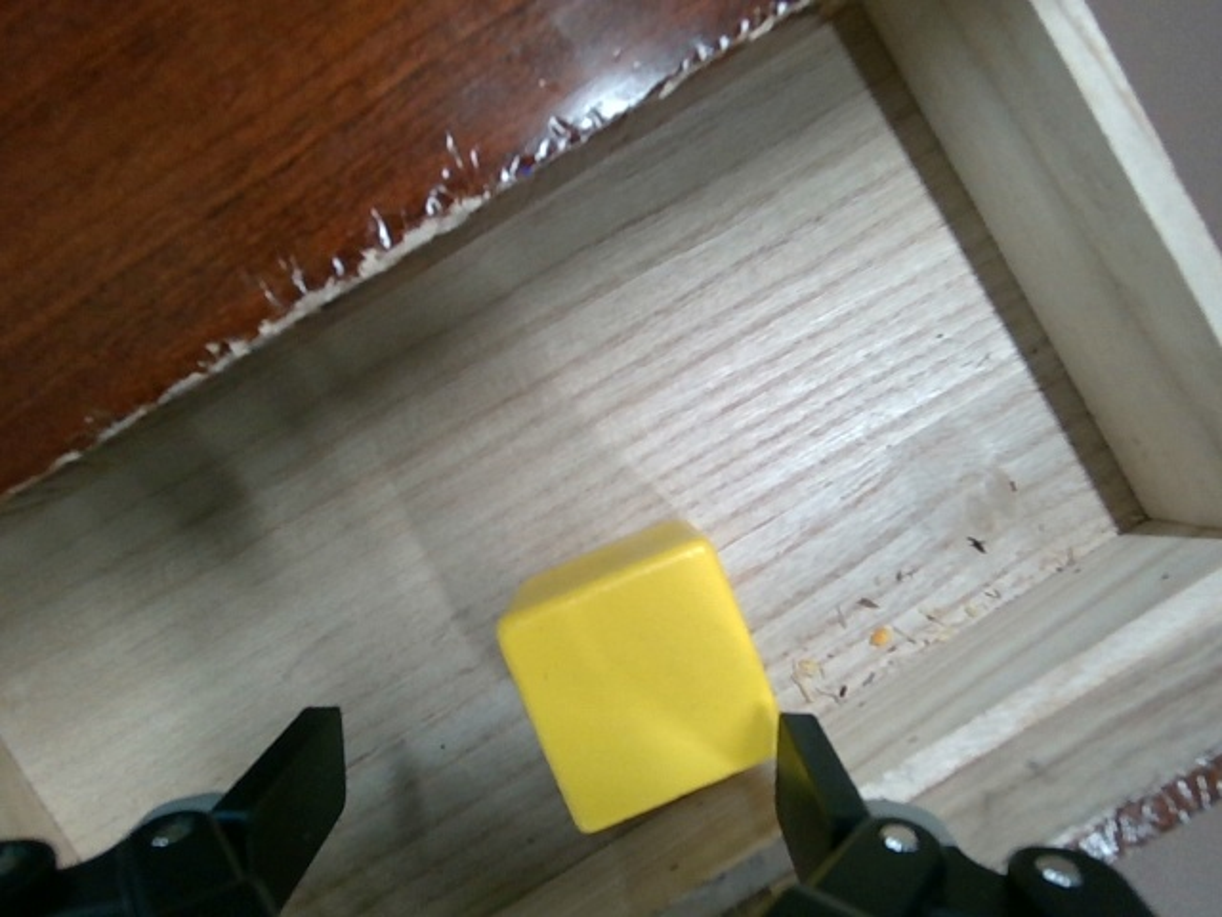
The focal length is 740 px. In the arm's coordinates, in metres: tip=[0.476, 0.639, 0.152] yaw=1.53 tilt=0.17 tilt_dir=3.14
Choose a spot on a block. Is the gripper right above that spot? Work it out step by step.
Block: pixel (625, 640)
Spot straight below the gripper: (567, 730)
Error right in the image ≈ 0.013 m
Error up in the image ≈ 0.022 m
Image right, in the arm's axes = (cos(yaw), sin(yaw)) = (cos(1.53), sin(1.53)) = (0.041, 0.999)
Image up, in the arm's axes = (-sin(yaw), cos(yaw)) = (-0.999, 0.041)
Move = error right × image right + error up × image up = 0.013 × (0.041, 0.999) + 0.022 × (-0.999, 0.041) = (-0.021, 0.014) m
Goal = tip + move = (0.476, 0.639) + (-0.021, 0.014) = (0.455, 0.653) m
Length of the move = √((-0.021)² + 0.014²) = 0.025 m
Lined up (within 0.02 m)? 0.025 ≥ 0.02, so no
